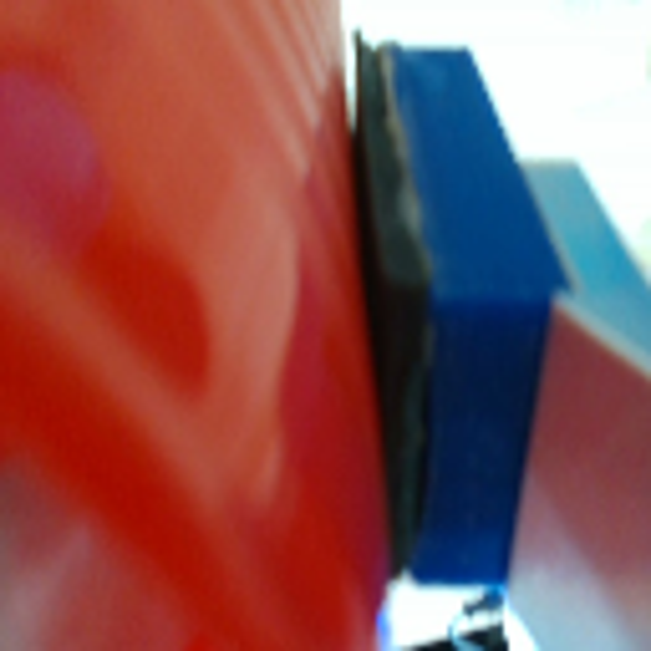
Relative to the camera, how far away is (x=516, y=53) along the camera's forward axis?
1.185ft

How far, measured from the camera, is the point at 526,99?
374 mm

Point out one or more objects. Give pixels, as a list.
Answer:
- red cup (155, 333)

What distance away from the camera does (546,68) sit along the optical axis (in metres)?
0.367
